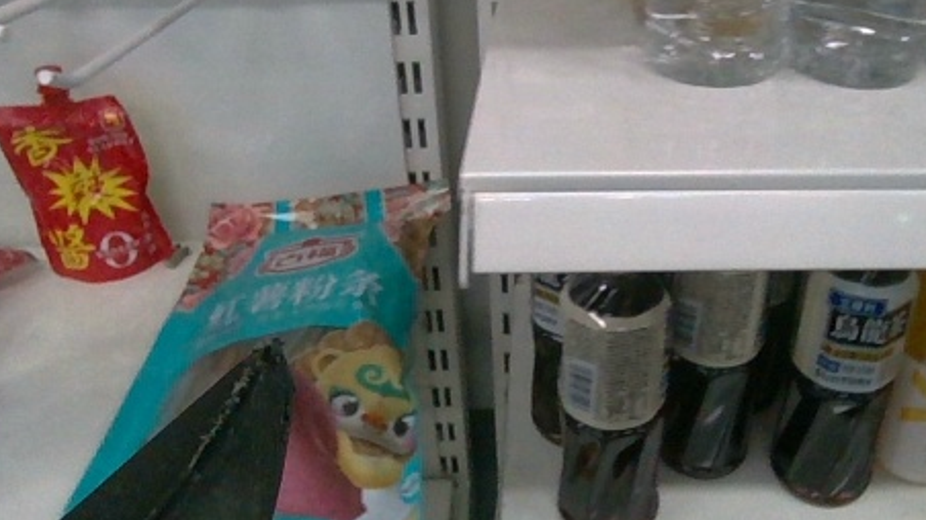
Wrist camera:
[request] Is the red spouted pouch too wide to go between the gripper's fingers at their full opening of 21 cm? Answer yes or no.
[reply] no
[request] Picture-wise, does getting the teal noodle bag @ (308, 273) to the red spouted pouch require moving it down or up?
[reply] up
[request] What horizontal direction, left or right, takes the teal noodle bag @ (308, 273) to the red spouted pouch in this picture?
[reply] left
